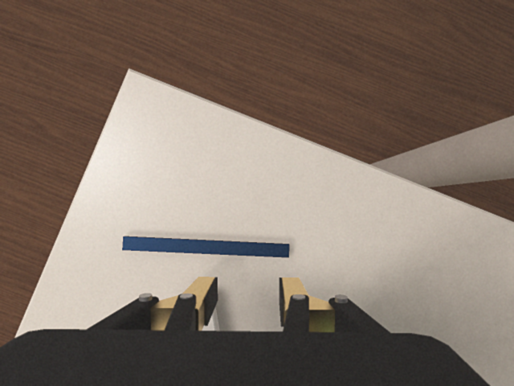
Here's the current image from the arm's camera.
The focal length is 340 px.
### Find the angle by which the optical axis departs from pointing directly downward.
4°

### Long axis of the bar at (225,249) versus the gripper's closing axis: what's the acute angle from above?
3°

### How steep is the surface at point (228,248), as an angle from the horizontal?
0°

